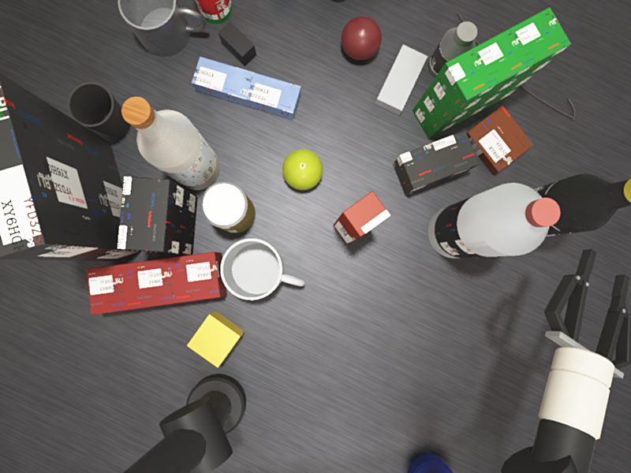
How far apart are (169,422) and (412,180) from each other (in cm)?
48.2

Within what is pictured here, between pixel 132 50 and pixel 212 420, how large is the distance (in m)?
0.613

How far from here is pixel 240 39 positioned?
0.789 meters

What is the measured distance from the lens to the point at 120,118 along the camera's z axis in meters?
0.757

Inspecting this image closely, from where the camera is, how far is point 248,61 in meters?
0.818

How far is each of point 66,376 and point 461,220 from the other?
66.2 centimetres

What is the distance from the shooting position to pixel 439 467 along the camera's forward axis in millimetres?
761

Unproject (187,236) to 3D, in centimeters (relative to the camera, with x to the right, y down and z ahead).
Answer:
(-19.9, -0.1, 75.8)

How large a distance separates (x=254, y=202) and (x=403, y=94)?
1.001 ft

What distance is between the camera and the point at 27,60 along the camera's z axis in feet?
2.682

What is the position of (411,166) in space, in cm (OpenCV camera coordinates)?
(14.9, -10.8, 75.6)

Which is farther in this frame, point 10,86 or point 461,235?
point 461,235

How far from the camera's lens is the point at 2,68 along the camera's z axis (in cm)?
81.6

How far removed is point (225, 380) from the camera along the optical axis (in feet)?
2.505

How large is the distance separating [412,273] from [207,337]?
0.347 m

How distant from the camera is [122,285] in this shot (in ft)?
2.407

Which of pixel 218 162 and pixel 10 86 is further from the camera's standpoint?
pixel 218 162

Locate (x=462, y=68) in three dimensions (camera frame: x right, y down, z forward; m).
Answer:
(0.191, -0.218, 0.633)

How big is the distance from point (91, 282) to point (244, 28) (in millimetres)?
486

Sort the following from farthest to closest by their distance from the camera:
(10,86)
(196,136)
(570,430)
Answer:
(196,136), (10,86), (570,430)

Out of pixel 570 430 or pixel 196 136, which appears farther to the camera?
pixel 196 136

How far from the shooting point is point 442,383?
804 mm

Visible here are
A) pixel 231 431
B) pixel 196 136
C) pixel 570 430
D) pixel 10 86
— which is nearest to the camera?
pixel 570 430
